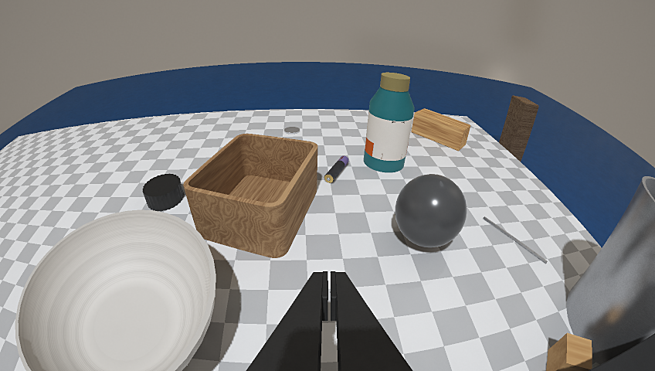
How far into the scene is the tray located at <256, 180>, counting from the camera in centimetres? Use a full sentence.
The distance from the camera to the tray located at <256, 180> comes out to 28.6 centimetres.
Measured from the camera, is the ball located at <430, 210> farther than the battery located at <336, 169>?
No
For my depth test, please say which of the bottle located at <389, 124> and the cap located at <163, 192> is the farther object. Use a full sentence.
Seen from the camera, of the bottle located at <389, 124> and the cap located at <163, 192> the further one is the bottle.
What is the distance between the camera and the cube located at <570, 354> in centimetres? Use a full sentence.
The distance between the lens and the cube located at <570, 354> is 11.0 centimetres.
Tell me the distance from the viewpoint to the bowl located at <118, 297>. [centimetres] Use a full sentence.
The range from the camera to the bowl located at <118, 297> is 15.7 centimetres.
